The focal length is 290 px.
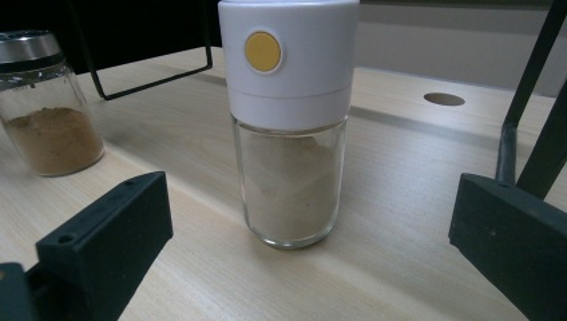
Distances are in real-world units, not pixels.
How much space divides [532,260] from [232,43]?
12.6cm

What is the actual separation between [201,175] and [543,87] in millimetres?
1537

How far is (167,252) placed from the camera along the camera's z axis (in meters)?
0.184

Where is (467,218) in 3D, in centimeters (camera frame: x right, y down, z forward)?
(5.7, 1.7, 8.9)

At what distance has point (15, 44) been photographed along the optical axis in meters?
0.218

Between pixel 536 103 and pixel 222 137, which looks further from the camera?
pixel 536 103

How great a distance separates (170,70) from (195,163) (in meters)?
0.316

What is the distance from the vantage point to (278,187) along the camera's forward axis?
0.158 meters

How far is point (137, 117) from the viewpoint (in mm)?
349

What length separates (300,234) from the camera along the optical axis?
17.5 cm

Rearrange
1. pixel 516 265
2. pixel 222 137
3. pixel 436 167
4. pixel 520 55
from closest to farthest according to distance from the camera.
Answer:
pixel 516 265 < pixel 436 167 < pixel 222 137 < pixel 520 55

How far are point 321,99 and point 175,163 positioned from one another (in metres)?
0.179

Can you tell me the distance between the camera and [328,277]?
0.168 meters

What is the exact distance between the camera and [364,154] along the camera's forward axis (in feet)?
0.911

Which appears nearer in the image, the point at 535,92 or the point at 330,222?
the point at 330,222

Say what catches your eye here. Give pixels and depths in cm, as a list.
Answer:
- steel-lidded jar [46, 106]: 23.4 cm
- yellow round button [262, 52]: 12.1 cm
- white-capped jar [288, 121]: 13.6 cm

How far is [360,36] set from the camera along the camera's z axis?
1555mm

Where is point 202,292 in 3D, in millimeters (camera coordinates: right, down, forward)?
(-44, 72, 161)
